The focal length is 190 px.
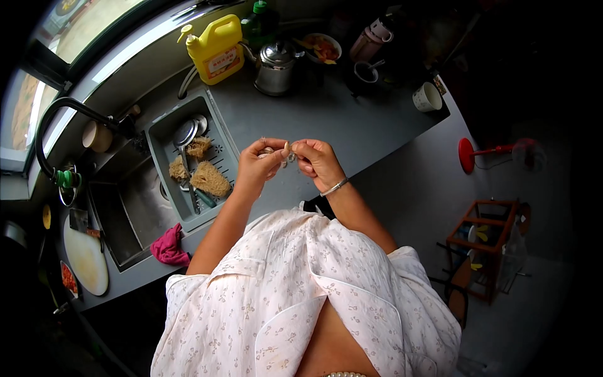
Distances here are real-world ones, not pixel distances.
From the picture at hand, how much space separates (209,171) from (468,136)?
2834 millimetres

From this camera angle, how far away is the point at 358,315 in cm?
14.9

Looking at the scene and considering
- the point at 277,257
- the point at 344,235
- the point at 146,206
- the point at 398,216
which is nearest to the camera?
the point at 277,257

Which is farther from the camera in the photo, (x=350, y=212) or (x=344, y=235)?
(x=350, y=212)

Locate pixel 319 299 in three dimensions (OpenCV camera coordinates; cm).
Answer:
(2.6, 11.2, 16.6)

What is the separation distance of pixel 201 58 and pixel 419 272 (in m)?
0.67

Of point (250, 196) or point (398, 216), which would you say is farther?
point (398, 216)

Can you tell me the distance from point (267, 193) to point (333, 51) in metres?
0.52

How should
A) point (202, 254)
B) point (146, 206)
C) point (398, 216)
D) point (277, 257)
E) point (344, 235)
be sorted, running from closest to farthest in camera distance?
point (277, 257) < point (344, 235) < point (202, 254) < point (146, 206) < point (398, 216)

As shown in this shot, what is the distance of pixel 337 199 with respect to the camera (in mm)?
353

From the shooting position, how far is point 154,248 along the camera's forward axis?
47.3 cm

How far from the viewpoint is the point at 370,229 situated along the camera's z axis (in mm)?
341

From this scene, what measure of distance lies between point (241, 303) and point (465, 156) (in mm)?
2652

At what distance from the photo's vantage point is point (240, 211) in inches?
13.51

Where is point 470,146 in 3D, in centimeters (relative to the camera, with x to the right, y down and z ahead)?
(228.6, -50.2, 166.3)

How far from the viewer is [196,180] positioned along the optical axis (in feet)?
1.83

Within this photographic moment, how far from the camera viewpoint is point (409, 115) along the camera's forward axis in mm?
662

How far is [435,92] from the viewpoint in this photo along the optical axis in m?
0.56

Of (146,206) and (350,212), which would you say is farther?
(146,206)

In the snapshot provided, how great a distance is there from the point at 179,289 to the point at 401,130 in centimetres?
82.5

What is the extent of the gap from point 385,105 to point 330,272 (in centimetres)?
65.5

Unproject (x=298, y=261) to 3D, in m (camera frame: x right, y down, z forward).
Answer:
(0.007, 0.094, 0.228)

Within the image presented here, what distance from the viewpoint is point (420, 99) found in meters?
0.60
